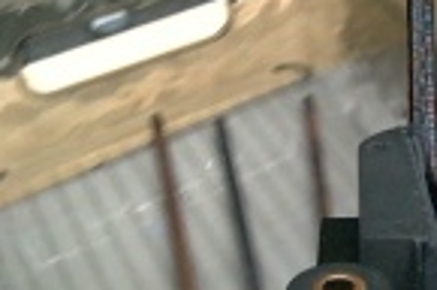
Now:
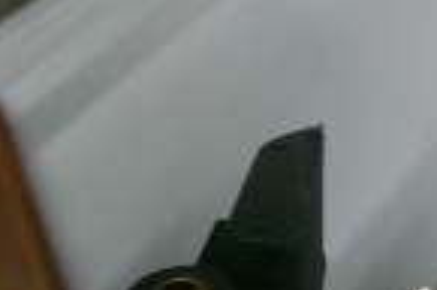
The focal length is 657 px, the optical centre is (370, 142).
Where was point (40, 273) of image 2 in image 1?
out of view
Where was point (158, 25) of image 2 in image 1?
out of view
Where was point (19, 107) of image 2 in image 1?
out of view
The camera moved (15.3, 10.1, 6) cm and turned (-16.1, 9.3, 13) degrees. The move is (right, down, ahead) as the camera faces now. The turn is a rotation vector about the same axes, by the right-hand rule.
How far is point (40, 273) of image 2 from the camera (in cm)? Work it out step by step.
In image 1: out of view, so can't triangulate
Depth by eye ≈ 12.3 cm
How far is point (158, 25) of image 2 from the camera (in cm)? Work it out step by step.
In image 1: out of view, so can't triangulate
Depth by eye ≈ 16.2 cm
